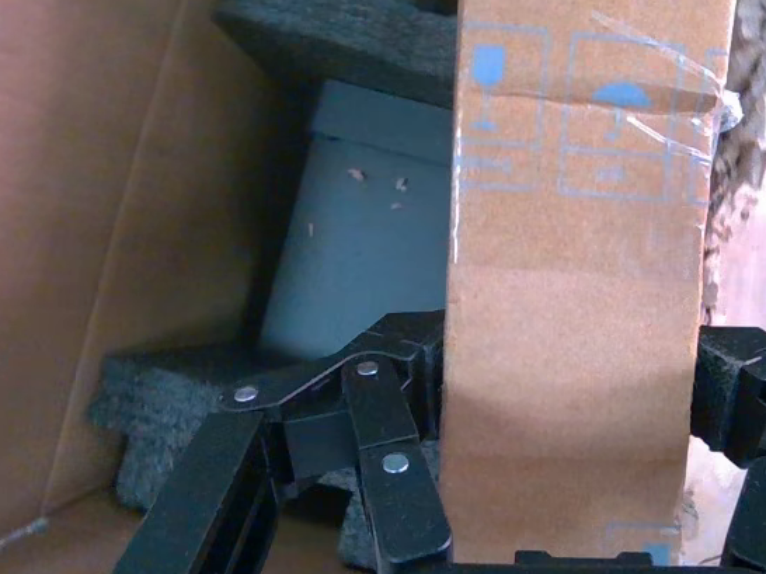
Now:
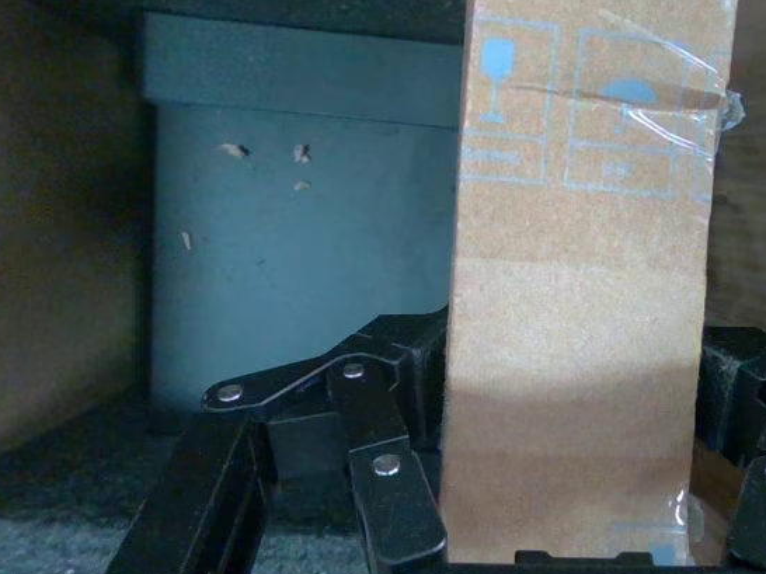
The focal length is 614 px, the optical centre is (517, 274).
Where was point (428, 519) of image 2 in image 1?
on the gripper
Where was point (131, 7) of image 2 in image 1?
[318, 74]
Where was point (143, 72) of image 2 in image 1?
[313, 113]
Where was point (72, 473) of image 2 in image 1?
[206, 368]
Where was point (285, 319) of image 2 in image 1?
[365, 297]
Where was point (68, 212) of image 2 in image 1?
[237, 197]
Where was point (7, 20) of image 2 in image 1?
[242, 70]
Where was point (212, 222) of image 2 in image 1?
[330, 220]
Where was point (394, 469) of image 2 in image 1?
on the gripper
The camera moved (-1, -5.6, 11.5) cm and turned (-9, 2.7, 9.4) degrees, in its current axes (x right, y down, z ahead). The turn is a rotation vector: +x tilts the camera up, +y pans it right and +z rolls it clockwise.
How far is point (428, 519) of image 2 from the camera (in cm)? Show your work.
Match in image 1: it moves with the camera, so can't triangulate
Depth ≈ 7.9 cm
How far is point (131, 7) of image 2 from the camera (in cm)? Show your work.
Match in image 1: (318, 74)
Lens distortion: small
Corrected for the turn = (318, 74) rotated by (9, -2.7, -9.4) degrees = (231, -2)
Shift in x = 231 - 131 = 100 px
Pixels from centre = 231 - 517 = -286 px
Depth = (focal length × move right - pixels from centre × move ahead) / shift = (614 × (-1) - (-286) × 11.5) / 100 = (-614 - (-3289)) / 100 = 2675 / 100 = 26.8 cm
